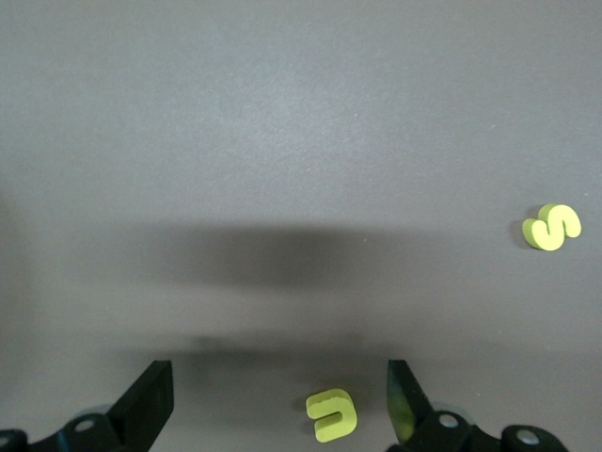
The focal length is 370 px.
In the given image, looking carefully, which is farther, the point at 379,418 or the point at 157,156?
the point at 379,418

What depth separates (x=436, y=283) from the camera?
0.625 ft

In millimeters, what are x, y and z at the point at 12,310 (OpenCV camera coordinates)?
(-147, 41, 183)

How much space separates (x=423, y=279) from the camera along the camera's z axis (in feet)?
0.623

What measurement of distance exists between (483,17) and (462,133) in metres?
0.056

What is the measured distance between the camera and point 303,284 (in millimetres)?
188

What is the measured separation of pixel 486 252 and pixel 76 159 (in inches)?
8.34

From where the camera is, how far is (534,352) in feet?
0.647

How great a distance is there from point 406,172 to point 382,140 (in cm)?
2.0

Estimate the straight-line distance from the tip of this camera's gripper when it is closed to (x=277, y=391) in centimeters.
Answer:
3.8

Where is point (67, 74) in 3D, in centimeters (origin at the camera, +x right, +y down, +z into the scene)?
(-11.2, -7.4, 17.1)

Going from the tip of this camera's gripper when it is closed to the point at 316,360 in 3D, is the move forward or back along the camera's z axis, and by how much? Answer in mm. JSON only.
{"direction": "forward", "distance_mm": 28}

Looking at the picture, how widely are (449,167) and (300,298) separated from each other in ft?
0.331

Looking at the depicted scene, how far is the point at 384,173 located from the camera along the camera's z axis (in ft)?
0.599

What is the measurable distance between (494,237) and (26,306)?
0.795 ft

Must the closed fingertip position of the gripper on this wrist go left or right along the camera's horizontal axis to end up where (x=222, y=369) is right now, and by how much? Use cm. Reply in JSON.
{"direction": "left", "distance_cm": 3.3}

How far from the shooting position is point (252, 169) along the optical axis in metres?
0.180

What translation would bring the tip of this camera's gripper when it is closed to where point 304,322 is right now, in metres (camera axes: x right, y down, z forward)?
(0.011, -0.014, 0.026)

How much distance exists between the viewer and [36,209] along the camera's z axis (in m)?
0.178

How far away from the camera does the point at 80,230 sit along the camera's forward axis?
0.180 m

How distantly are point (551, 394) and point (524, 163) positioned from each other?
0.128m

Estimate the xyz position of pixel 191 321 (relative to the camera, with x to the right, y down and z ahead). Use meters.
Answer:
(-0.058, 0.047, 0.187)

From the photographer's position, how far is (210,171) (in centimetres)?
17.9

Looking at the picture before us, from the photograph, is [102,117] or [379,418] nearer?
[102,117]
